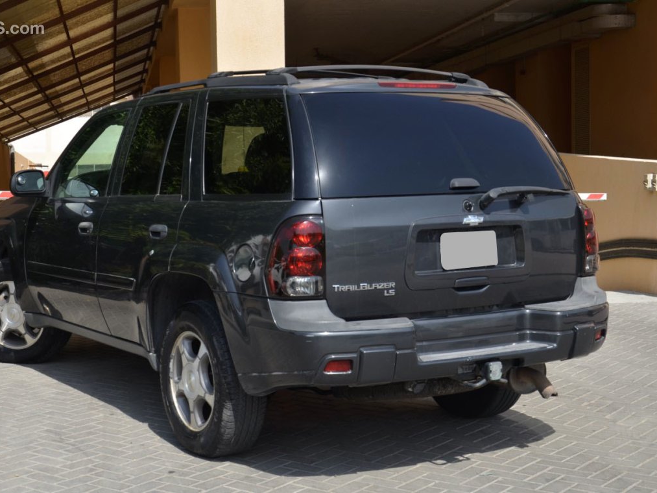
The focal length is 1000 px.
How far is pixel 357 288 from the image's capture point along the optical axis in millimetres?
4527

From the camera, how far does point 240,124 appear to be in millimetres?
5144

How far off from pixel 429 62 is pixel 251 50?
1499cm

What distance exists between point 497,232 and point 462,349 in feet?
1.99

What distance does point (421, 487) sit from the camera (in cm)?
467

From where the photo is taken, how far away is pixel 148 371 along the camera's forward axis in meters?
7.44

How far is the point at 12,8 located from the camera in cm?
1512

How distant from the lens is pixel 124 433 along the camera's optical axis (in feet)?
18.5

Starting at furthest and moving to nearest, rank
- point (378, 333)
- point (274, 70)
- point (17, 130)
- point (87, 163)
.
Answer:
point (17, 130) > point (87, 163) > point (274, 70) > point (378, 333)

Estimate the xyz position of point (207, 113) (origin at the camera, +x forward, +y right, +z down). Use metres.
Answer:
(5.36, -0.65, -0.71)

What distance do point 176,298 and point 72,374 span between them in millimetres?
2219

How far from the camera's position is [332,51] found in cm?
2369

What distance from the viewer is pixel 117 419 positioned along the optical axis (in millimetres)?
5956

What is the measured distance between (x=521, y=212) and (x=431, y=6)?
13.6 metres

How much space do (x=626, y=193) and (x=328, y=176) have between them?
29.9 feet

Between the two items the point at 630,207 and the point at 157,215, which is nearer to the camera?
the point at 157,215

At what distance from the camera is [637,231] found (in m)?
12.6

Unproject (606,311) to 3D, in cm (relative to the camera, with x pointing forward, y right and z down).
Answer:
(526, 144, 34)

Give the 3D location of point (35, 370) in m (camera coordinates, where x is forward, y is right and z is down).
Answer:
(7.44, -2.20, 0.93)

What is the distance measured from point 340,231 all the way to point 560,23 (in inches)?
657

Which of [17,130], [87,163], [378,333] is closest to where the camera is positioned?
[378,333]

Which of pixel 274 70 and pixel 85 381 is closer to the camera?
pixel 274 70

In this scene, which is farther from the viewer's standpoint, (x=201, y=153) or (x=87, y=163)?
(x=87, y=163)
